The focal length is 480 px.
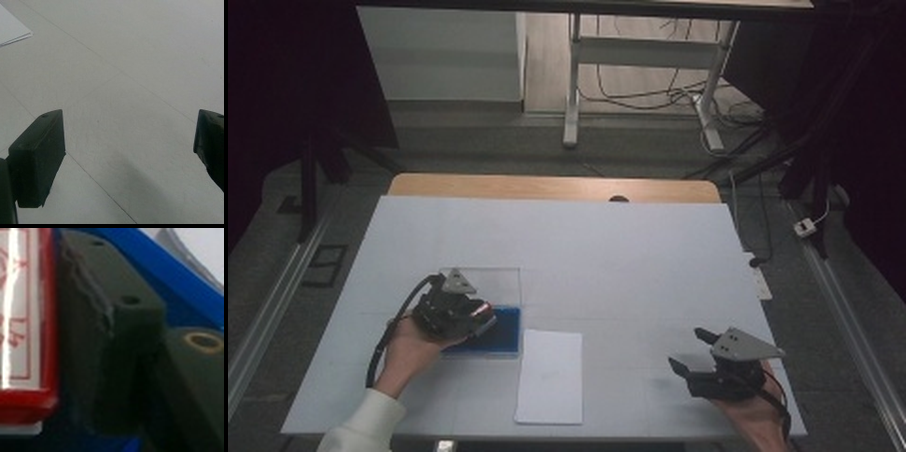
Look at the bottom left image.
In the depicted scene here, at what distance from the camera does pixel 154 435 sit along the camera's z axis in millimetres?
84

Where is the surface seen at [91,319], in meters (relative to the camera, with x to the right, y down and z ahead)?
(-0.004, -0.004, 0.089)

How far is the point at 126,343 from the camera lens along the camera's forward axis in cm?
8.5

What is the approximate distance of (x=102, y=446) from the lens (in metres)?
0.136

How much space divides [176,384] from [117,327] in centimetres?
1.4

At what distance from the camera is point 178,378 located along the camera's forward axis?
76 millimetres

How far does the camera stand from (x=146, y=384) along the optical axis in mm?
87

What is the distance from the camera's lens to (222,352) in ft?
0.278

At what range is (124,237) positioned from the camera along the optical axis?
15.5 cm

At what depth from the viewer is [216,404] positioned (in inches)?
2.79

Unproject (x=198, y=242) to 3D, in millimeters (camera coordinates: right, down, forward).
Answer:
(28, -33, 175)

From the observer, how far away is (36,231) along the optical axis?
0.350 ft

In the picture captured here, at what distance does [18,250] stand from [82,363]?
29 mm

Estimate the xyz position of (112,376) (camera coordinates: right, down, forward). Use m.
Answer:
(0.000, 0.006, 0.087)
